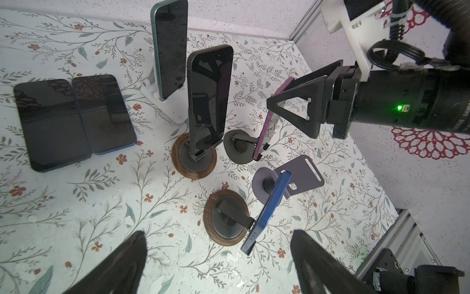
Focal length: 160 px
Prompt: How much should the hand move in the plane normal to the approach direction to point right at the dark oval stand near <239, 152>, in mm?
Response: Move the gripper 45 mm to the right and 98 mm down.

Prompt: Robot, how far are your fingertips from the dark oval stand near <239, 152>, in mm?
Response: approx 295 mm

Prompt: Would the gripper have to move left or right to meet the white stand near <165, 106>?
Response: For the white stand near <165, 106>, it's left.

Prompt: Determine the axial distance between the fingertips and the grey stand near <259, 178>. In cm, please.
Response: Close to 24.5 cm.

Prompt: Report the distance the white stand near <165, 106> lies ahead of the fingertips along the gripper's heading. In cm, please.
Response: 28.6 cm more.

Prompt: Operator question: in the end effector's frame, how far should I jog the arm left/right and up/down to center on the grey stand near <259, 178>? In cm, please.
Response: To center the grey stand near <259, 178> on the tool axis, the gripper moves 9.2 cm to the right and 14.6 cm down.

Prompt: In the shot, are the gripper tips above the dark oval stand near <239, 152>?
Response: No.

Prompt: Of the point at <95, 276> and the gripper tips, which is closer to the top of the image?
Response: The gripper tips are closer to the top edge than the point at <95, 276>.

